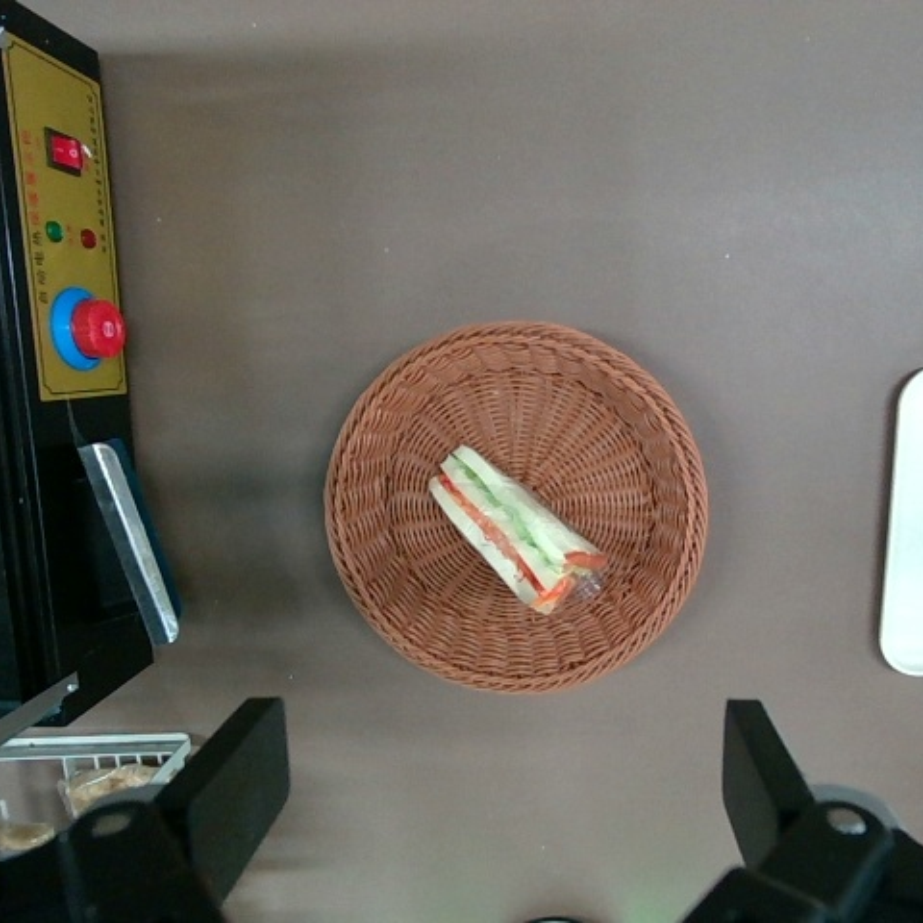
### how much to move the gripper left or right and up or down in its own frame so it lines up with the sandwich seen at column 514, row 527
To line the gripper up with the sandwich seen at column 514, row 527 in its own frame, it should move 23 millimetres left and 48 millimetres down.

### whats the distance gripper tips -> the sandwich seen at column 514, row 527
The fingertips are 368 millimetres from the sandwich seen at column 514, row 527.

